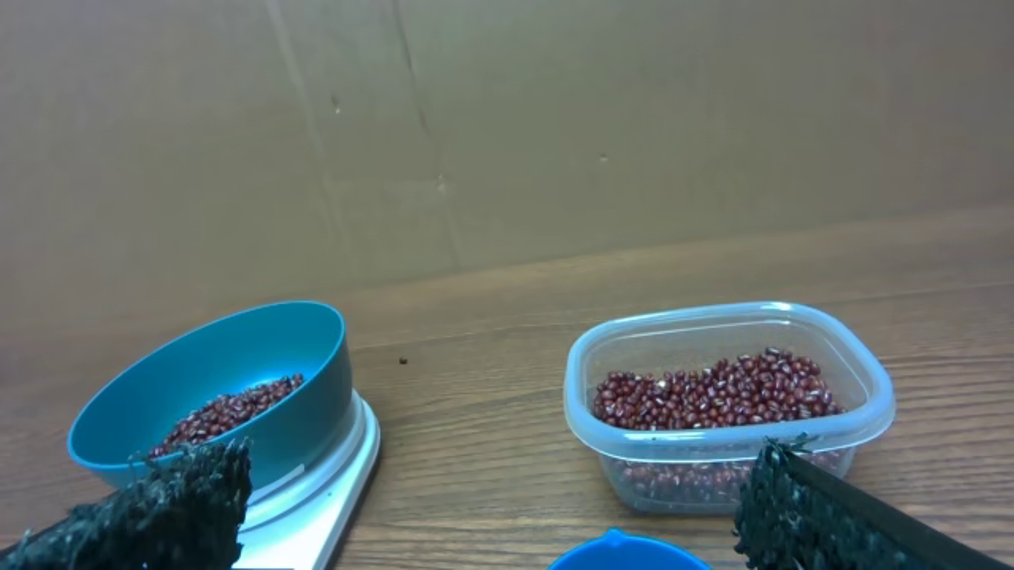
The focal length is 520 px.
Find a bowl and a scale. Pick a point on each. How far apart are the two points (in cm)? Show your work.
Bowl: at (674, 469), depth ≈ 25.1 cm
Scale: at (301, 509), depth ≈ 31.1 cm
Gap across the image ≈ 21.1 cm
Depth gap = 31.1 − 25.1 = 6.0 cm
Total distance = √(gap across the image² + depth gap²) = √(21.1² + 6.0²) = 21.9 cm
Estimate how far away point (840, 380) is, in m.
0.276
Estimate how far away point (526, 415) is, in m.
0.382
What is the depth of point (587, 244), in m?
0.617
